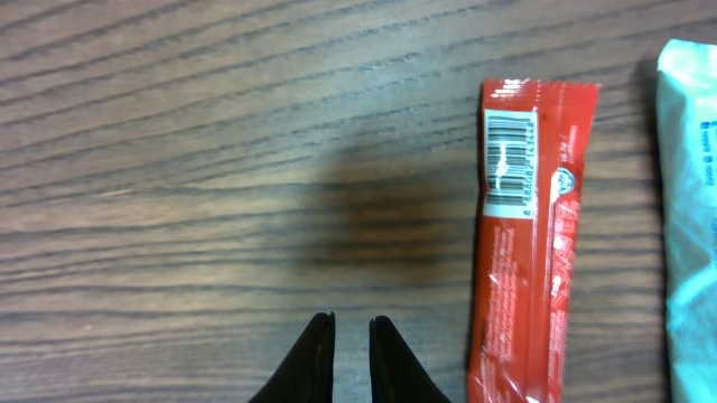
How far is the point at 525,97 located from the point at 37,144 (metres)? 0.167 m
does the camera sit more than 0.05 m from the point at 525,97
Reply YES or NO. YES
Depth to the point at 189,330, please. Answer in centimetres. 13.1 cm
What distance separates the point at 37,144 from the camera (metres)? 0.128 m
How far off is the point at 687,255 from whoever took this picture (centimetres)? 10.6 cm
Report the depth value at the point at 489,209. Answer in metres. 0.114 m
